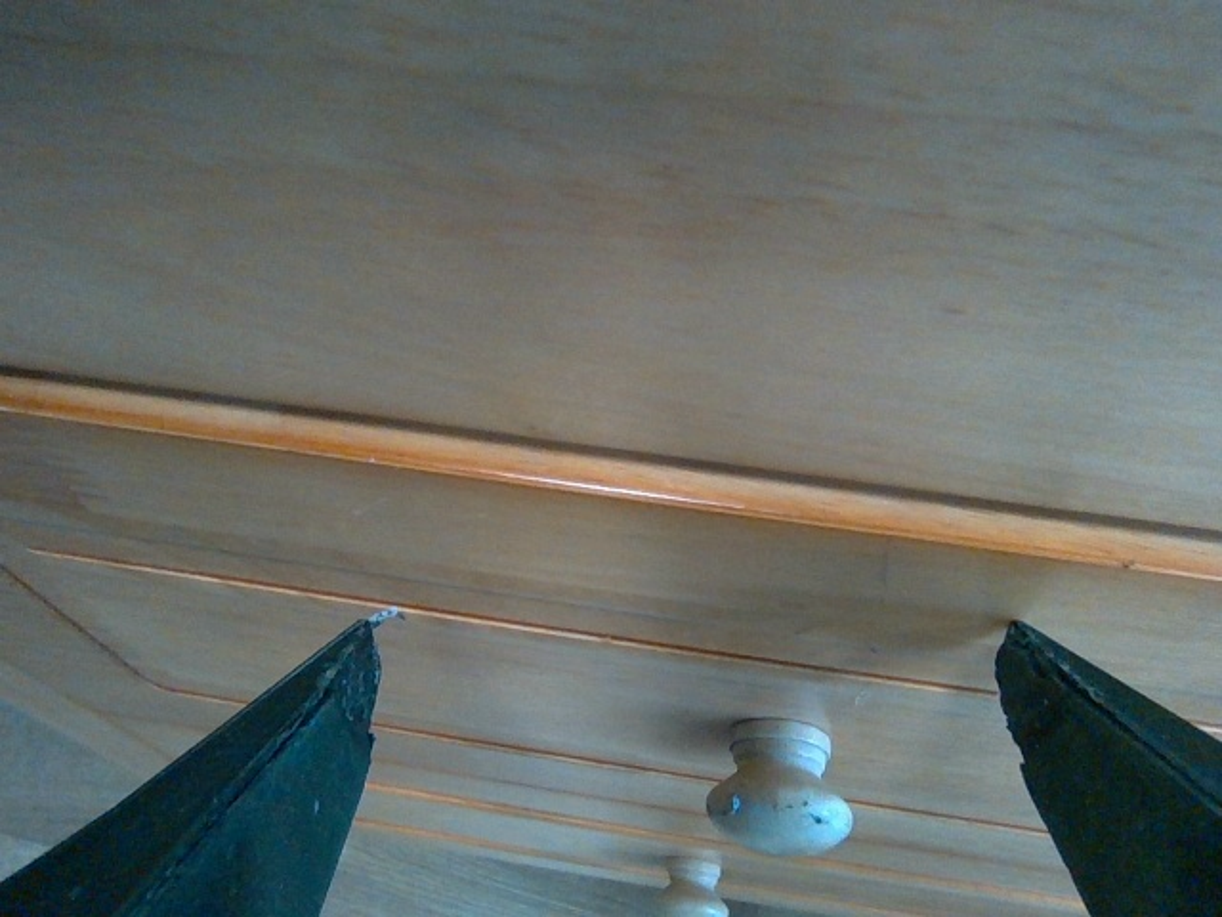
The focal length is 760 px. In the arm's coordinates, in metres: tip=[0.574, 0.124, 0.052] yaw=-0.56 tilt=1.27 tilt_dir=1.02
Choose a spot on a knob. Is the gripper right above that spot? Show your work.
Knob: pixel (778, 791)
Going straight down, the gripper lands at: (671, 638)
Error right in the picture ≈ 0.020 m
Error up in the picture ≈ -0.005 m
Picture right, in the arm's axes = (cos(yaw), sin(yaw)) = (cos(-0.56), sin(-0.56)) = (0.847, -0.531)
Picture up, in the arm's axes = (-sin(yaw), cos(yaw)) = (0.531, 0.847)
Move = error right * picture right + error up * picture up = 0.020 * (0.847, -0.531) + (-0.005) * (0.531, 0.847) = (0.014, -0.015) m
Goal = tip + move = (0.574, 0.124) + (0.014, -0.015) = (0.588, 0.109) m
Distance to move = sqrt(0.014^2 + (-0.015)^2) = 0.021 m
Lined up (within 0.02 m)? 0.021 >= 0.02, so no
